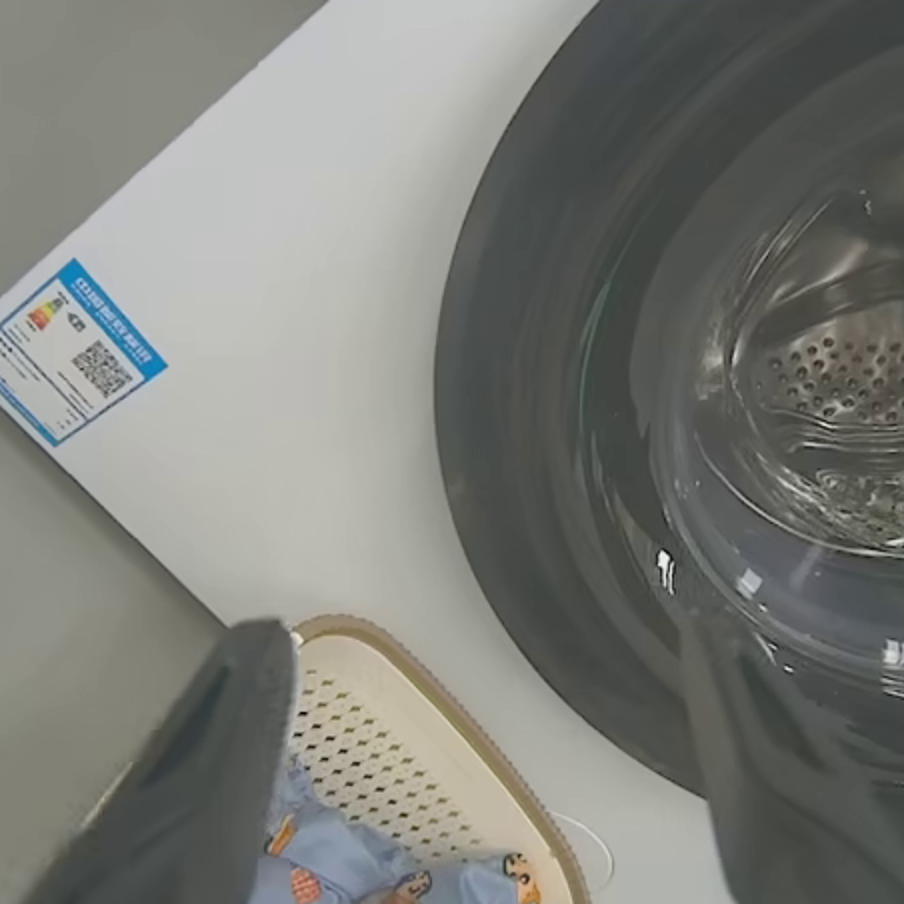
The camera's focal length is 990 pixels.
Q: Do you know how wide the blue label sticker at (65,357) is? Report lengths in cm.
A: About 6.6 centimetres
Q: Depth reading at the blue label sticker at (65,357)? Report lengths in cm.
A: About 50.3 centimetres
